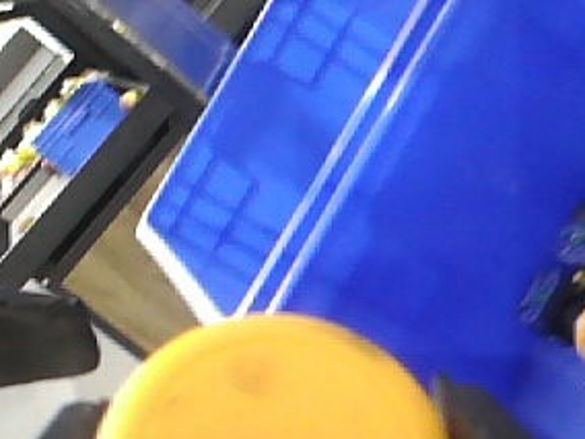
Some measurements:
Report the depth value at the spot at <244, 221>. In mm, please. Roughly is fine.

~1036 mm.

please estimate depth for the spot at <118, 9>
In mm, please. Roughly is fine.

~1006 mm.

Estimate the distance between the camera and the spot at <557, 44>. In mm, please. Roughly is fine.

~601 mm.

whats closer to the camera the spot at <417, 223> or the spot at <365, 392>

The spot at <365, 392>.

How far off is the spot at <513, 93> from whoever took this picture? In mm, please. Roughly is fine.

~599 mm.

